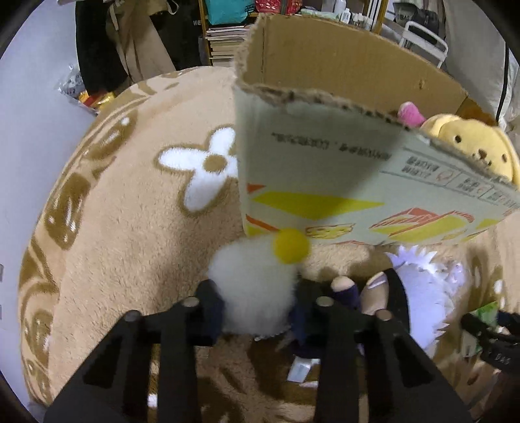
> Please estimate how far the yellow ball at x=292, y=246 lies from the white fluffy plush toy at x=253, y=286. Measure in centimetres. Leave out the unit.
2.9
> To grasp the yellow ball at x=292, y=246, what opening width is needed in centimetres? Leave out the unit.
2.1
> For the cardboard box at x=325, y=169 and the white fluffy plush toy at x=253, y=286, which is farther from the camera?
white fluffy plush toy
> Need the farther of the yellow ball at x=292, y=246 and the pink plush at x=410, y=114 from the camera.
pink plush
